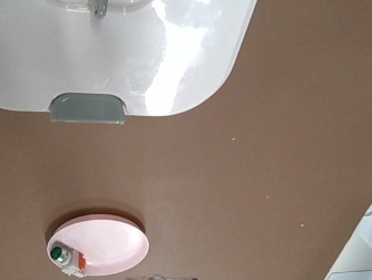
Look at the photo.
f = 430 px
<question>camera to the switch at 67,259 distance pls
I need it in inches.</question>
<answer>Around 29.9 in.</answer>
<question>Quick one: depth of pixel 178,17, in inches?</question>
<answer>Around 12.8 in.</answer>
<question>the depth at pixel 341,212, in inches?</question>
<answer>Around 32.7 in.</answer>
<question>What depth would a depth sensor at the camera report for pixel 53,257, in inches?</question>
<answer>Around 29.5 in.</answer>
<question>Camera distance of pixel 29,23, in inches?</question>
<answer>Around 12.0 in.</answer>
